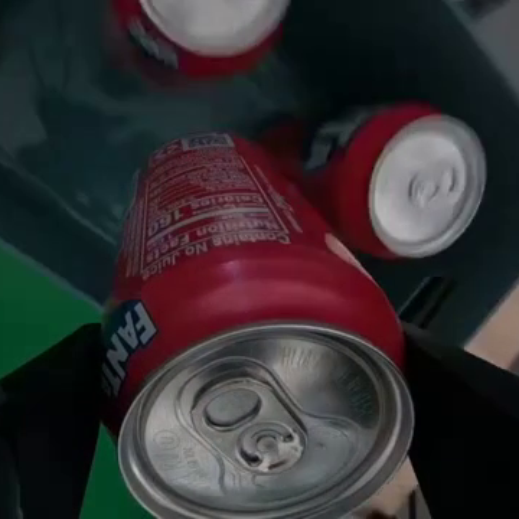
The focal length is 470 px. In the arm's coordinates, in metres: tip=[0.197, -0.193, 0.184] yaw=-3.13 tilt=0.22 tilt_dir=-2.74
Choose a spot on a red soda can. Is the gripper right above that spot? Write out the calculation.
Red soda can: at (231, 274)
Where the gripper would land: (238, 341)
Gap right in the picture ≈ -0.009 m
Gap up in the picture ≈ 0.023 m
Picture right, in the arm's axes = (cos(yaw), sin(yaw)) = (cos(-3.13), sin(-3.13)) = (-1.000, -0.012)
Picture up, in the arm's axes = (-sin(yaw), cos(yaw)) = (0.012, -1.000)
Move = gap right × picture right + gap up × picture up = -0.009 × (-1.000, -0.012) + 0.023 × (0.012, -1.000) = (0.009, -0.023) m
Goal = tip + move = (0.197, -0.193) + (0.009, -0.023) = (0.206, -0.216) m
Length of the move = √(0.009² + (-0.023)²) = 0.025 m
Lined up (within 0.02 m)? 0.025 ≥ 0.02, so no
